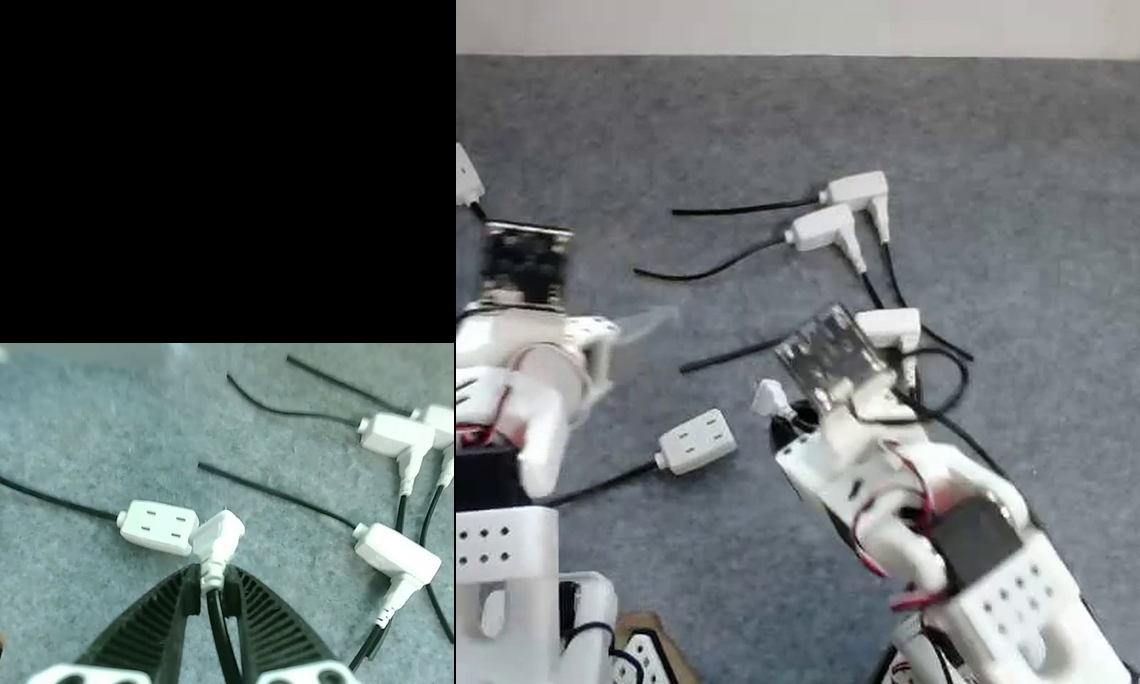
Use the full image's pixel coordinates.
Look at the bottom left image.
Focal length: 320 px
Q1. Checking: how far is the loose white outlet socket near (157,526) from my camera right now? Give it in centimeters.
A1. 21

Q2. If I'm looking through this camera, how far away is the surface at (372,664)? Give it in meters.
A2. 0.21

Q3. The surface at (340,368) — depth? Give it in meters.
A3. 0.30

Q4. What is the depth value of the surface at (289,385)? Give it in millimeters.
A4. 292

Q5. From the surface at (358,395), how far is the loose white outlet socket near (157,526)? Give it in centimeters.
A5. 22

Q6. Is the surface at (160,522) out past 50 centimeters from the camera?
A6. no

